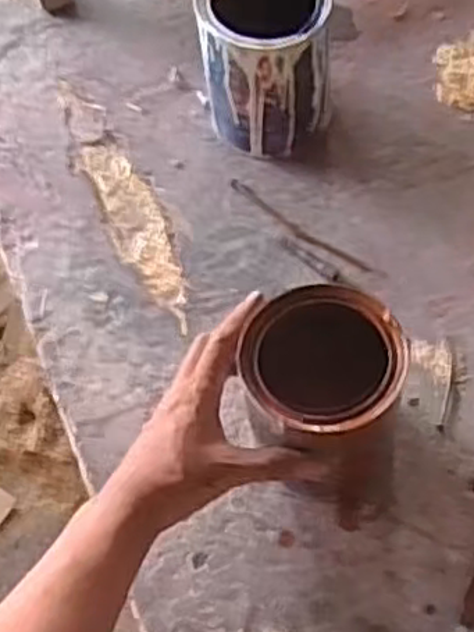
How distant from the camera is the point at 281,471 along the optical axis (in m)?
0.563

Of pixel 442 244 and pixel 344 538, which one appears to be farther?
pixel 442 244

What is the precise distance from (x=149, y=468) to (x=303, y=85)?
378 mm

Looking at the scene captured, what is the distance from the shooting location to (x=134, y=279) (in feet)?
2.541

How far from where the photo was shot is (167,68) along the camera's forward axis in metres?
0.898

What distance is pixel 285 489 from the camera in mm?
660

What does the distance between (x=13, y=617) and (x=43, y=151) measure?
0.523 m

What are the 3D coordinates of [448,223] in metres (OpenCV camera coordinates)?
(0.186, -0.080, 0.780)

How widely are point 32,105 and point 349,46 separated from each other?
0.312 metres

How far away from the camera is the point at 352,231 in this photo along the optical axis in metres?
0.785

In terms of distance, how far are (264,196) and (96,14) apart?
295mm

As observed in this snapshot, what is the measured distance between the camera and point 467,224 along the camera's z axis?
2.551ft

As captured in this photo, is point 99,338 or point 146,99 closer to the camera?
point 99,338

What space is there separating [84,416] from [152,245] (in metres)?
0.172

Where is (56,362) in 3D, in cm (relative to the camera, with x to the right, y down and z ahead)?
(-14.8, 4.0, 73.6)

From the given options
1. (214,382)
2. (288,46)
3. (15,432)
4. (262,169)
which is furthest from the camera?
(15,432)

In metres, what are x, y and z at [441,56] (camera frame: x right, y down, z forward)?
(0.197, -0.246, 0.871)

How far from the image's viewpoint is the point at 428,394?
0.687 meters

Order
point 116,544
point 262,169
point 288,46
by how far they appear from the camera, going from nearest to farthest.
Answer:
point 116,544 → point 288,46 → point 262,169

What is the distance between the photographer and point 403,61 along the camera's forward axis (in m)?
0.876

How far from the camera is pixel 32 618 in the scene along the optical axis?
43.9 cm

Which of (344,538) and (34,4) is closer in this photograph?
(344,538)

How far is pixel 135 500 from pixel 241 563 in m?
0.151
